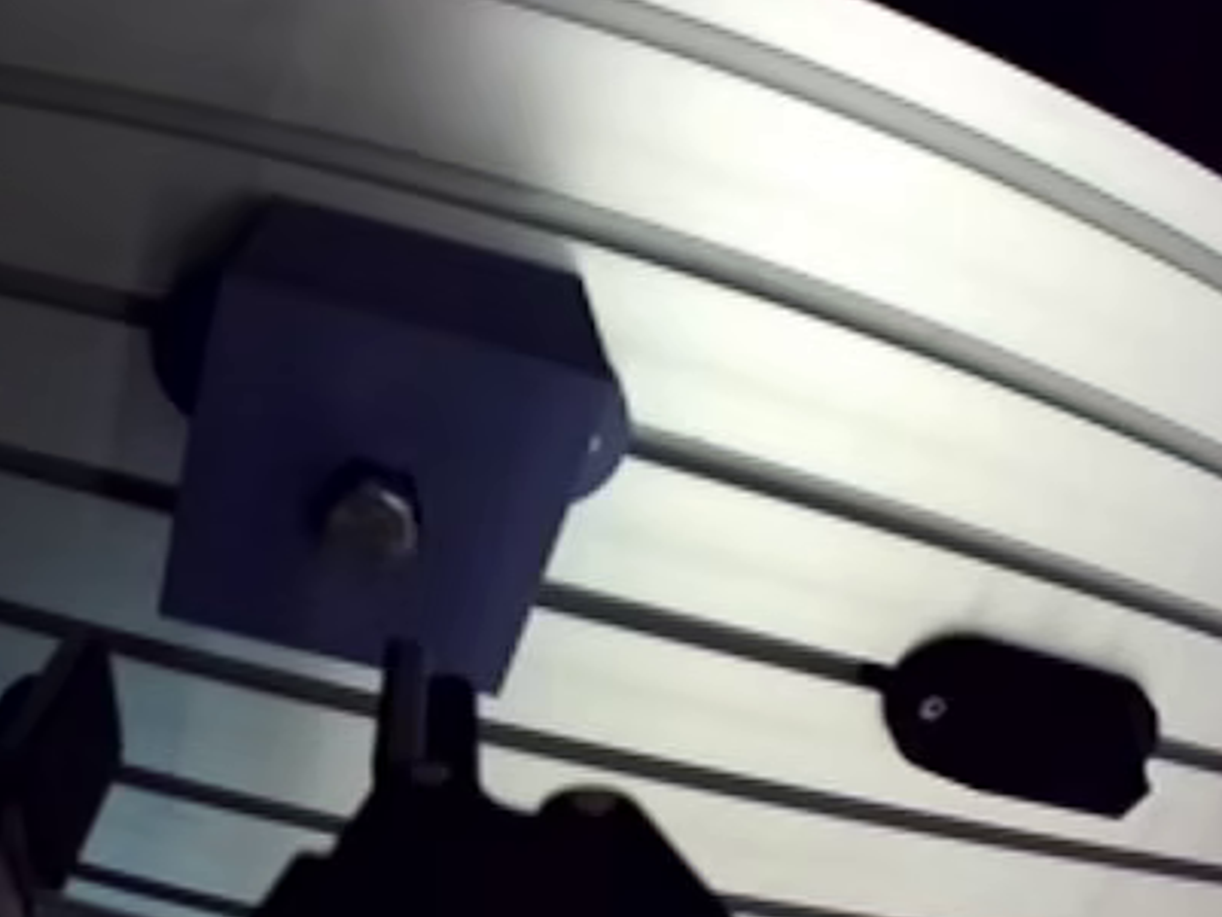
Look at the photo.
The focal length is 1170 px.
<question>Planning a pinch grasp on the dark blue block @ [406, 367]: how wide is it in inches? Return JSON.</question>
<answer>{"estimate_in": 2.9}</answer>
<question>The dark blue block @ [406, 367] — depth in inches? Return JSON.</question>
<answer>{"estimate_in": 8.3}</answer>
